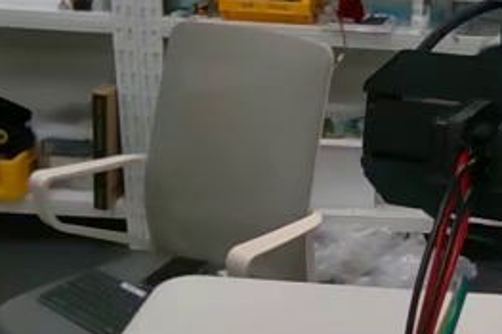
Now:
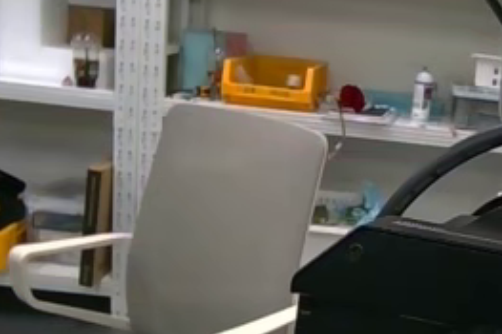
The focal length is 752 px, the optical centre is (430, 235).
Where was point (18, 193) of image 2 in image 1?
[25, 121]
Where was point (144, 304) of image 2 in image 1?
[164, 222]
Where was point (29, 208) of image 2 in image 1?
[38, 136]
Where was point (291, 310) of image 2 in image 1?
[308, 219]
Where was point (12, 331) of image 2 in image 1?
[34, 257]
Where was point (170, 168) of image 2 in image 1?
[179, 88]
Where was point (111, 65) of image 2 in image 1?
out of view
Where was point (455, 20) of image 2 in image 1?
out of view
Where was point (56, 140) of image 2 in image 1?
[57, 66]
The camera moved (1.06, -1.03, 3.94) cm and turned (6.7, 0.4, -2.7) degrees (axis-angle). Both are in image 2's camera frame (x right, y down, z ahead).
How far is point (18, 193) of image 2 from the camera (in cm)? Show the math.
In image 1: (25, 121)
Lens distortion: small
Corrected for the turn = (25, 121) rotated by (-6.7, -0.4, 2.7) degrees = (27, 191)
Shift in x = 27 − 18 = 9 px, too small to triangulate
Depth by eye ≈ 270.5 cm
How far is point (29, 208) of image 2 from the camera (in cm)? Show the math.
In image 1: (38, 136)
Lens distortion: small
Corrected for the turn = (38, 136) rotated by (-6.7, -0.4, 2.7) degrees = (38, 206)
Shift in x = 38 − 29 = 9 px, too small to triangulate
Depth by eye ≈ 269.7 cm
